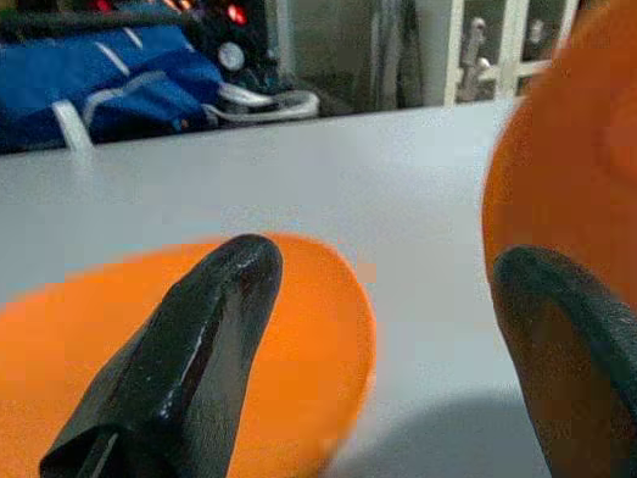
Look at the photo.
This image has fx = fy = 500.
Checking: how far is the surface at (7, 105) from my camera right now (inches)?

24.5

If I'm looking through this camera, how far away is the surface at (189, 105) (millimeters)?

745

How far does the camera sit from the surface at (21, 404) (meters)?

0.255

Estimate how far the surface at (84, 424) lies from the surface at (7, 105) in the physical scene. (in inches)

27.2

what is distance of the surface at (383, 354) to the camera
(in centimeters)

28.7

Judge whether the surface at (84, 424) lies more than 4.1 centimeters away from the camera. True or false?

True

